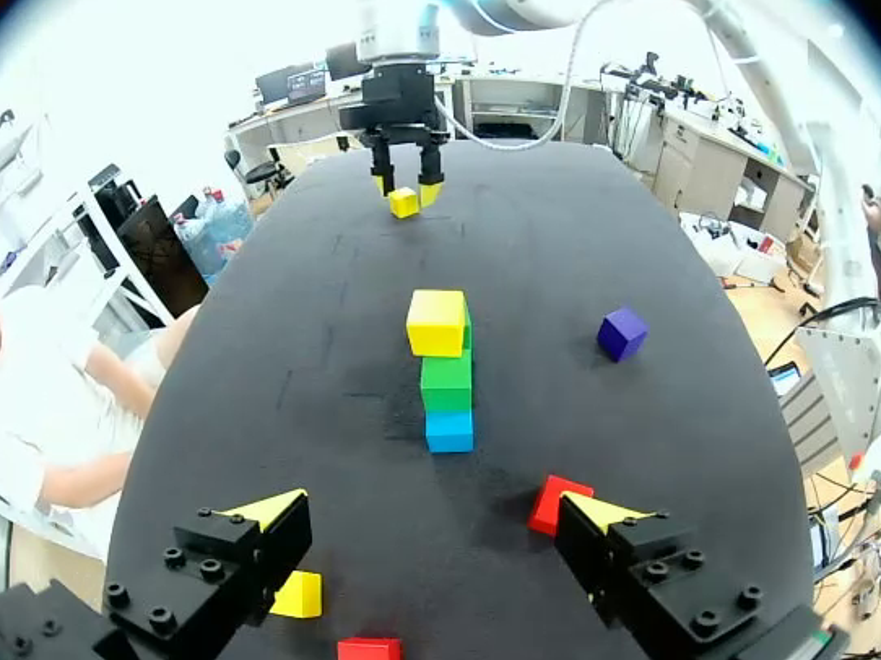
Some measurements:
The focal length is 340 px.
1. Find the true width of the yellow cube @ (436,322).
Looks like 32 mm.
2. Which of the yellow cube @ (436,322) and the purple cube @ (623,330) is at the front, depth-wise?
the yellow cube
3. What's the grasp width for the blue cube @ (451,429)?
It's about 29 mm across.
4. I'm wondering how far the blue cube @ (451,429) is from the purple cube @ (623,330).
~163 mm
